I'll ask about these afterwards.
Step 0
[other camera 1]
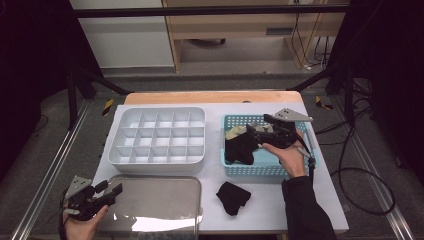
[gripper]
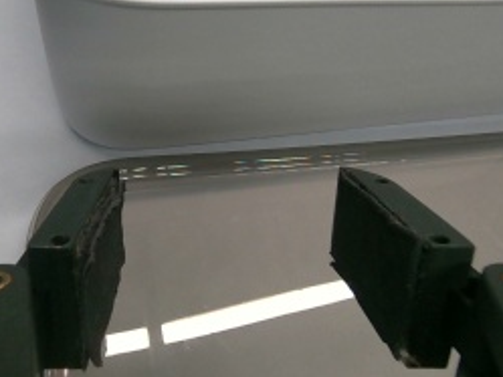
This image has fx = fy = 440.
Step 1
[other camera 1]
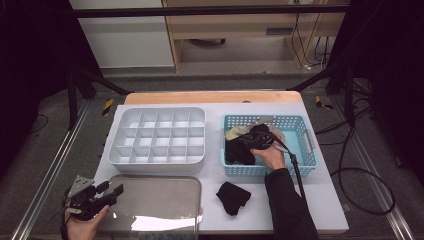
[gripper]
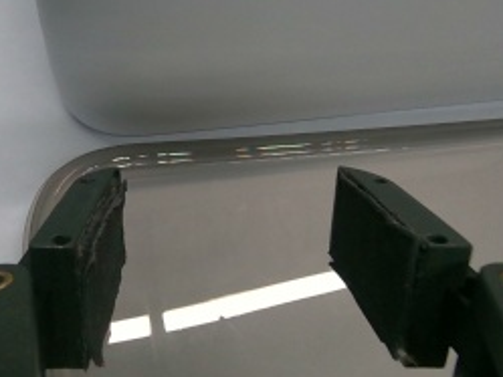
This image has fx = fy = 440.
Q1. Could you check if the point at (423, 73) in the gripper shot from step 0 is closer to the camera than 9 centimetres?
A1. No

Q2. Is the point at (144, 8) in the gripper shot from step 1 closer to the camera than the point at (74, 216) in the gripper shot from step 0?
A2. No

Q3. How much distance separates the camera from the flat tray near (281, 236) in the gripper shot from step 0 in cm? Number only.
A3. 18.0

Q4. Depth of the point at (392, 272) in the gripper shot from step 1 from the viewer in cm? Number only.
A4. 8.3

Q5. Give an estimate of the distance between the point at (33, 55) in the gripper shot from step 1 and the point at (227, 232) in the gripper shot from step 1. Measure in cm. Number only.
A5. 12.3

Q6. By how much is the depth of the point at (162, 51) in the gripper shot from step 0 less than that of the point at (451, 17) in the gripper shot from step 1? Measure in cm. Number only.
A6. 3.1

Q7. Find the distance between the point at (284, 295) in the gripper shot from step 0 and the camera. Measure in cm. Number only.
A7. 16.6

